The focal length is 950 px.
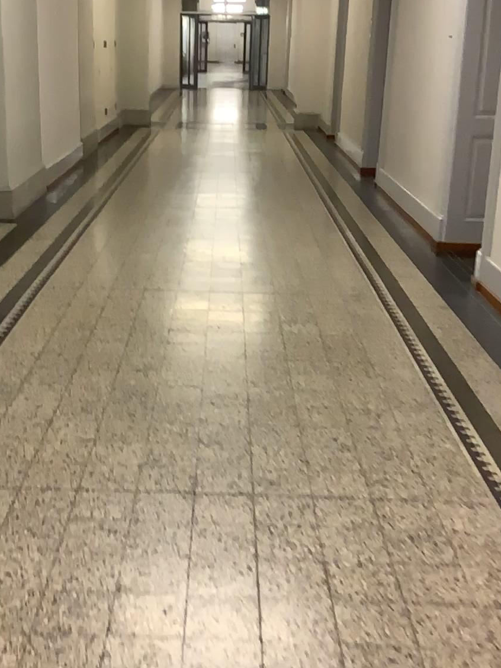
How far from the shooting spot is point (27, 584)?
2665 mm

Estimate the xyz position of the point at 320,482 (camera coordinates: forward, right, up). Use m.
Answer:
(3.36, 0.24, -0.52)

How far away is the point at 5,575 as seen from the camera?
2.70 metres

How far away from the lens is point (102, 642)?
2440mm

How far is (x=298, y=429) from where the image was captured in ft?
12.5

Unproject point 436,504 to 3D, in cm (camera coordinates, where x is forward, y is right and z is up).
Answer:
(324, 62, -57)

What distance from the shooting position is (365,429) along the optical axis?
12.6 ft

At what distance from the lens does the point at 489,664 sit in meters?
2.44

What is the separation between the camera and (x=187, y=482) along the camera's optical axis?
331 centimetres

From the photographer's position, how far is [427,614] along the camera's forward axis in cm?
263

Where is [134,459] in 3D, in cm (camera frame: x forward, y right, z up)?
(346, -43, -46)

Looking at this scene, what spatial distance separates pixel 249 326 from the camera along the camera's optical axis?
4.98 meters
